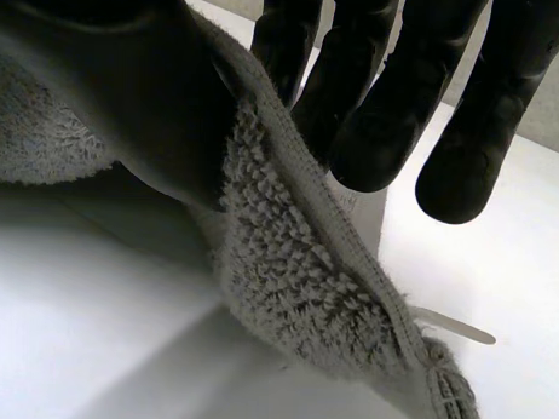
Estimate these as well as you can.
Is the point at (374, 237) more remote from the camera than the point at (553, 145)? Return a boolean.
false
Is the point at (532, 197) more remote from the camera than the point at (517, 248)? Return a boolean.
true
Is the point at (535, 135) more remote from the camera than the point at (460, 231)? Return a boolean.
true
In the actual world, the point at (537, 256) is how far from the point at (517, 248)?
About 0.7 in.
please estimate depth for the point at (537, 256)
15.3 in or so.
